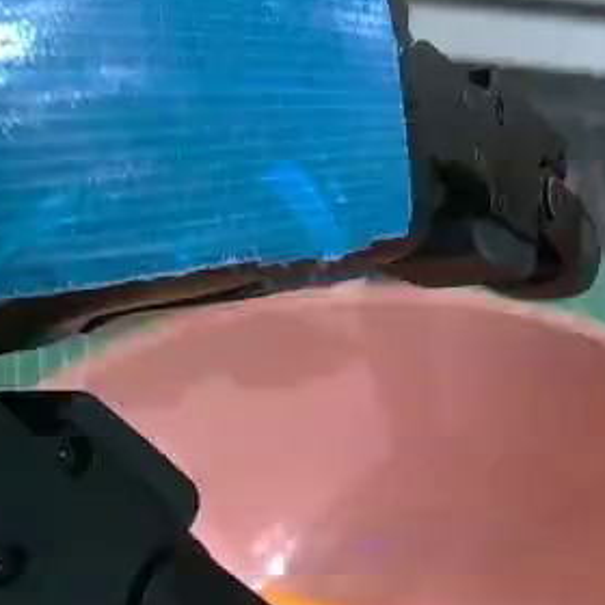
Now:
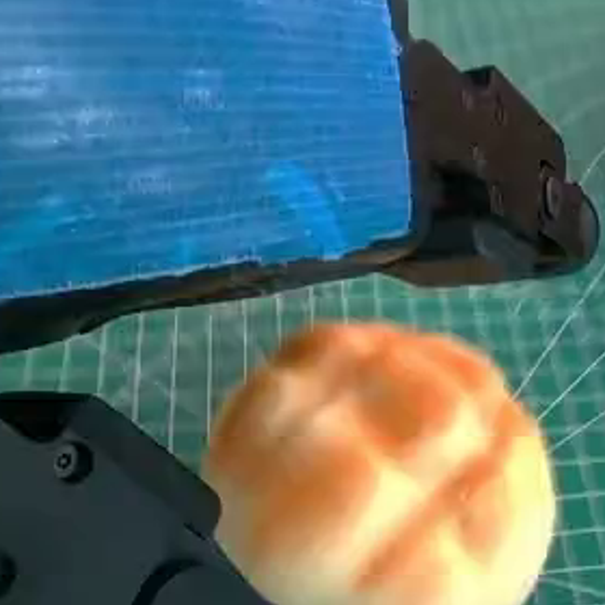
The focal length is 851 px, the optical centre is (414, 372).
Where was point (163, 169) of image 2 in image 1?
moved
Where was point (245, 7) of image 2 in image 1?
moved
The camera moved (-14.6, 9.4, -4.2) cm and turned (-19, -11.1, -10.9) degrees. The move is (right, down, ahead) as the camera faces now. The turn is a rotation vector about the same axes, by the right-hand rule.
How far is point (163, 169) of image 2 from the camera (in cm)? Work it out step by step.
Match in image 1: it moved, so can't triangulate
Depth by eye ≈ 6.5 cm
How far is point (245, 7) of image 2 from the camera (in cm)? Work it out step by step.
Match in image 1: it moved, so can't triangulate
Depth by eye ≈ 6.8 cm
